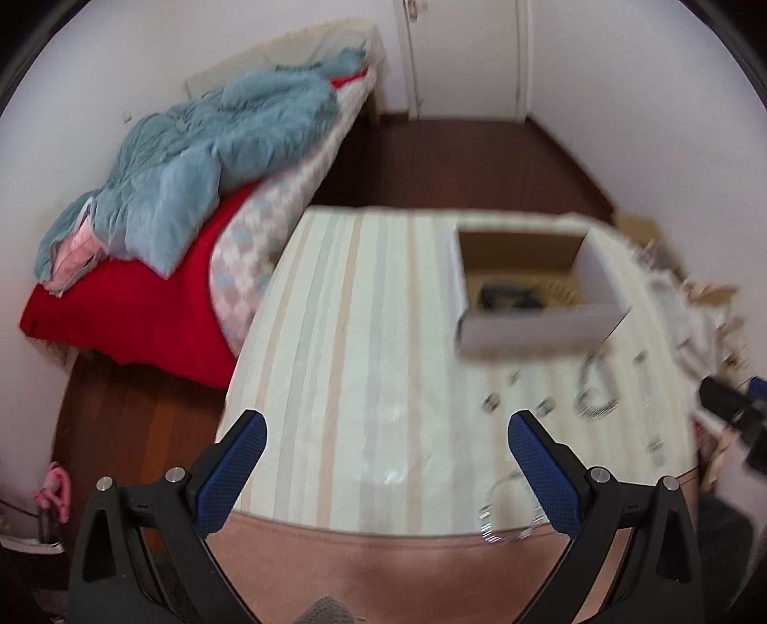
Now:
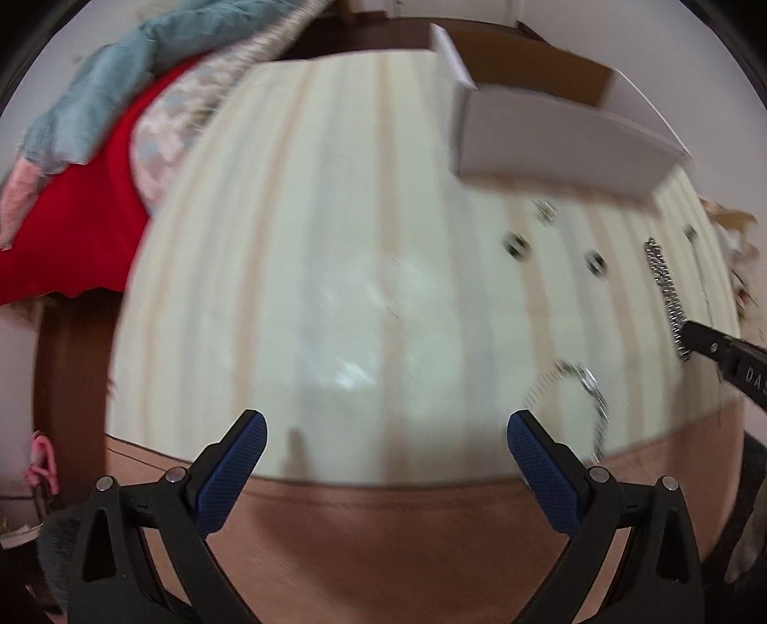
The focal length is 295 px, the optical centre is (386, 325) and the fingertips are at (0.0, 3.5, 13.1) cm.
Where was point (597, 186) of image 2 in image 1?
[557, 346]
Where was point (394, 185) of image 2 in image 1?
[418, 364]
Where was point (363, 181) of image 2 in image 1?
[399, 359]
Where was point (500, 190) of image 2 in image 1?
[485, 365]
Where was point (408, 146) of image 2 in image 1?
[427, 332]
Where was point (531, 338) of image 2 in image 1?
[494, 458]
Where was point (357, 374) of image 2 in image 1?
[393, 475]
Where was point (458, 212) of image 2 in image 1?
[456, 384]
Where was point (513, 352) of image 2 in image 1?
[482, 466]
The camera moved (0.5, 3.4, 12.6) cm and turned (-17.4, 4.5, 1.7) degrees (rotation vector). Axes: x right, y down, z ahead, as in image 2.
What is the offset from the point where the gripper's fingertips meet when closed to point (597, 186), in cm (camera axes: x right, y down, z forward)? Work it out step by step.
In image 1: (557, 346)
Lens distortion: too large to triangulate
Depth ≈ 15.8 cm
Right of the camera ≈ 15.6 cm
Down from the camera ≈ -10.3 cm
From the fingertips = (right, down, depth) − fingertips = (15.6, -10.3, 15.8) − (0.0, 3.5, 13.1) = (15.6, -13.8, 2.7) cm
Would the fingertips close on that exact spot? no
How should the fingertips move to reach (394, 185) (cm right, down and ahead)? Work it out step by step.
In image 1: (418, 364)
Lens distortion: too large to triangulate
Depth ≈ 17.3 cm
Right of the camera ≈ 0.5 cm
Down from the camera ≈ -9.0 cm
From the fingertips = (right, down, depth) − fingertips = (0.5, -9.0, 17.3) − (0.0, 3.5, 13.1) = (0.5, -12.5, 4.2) cm
Would the fingertips close on that exact spot? no
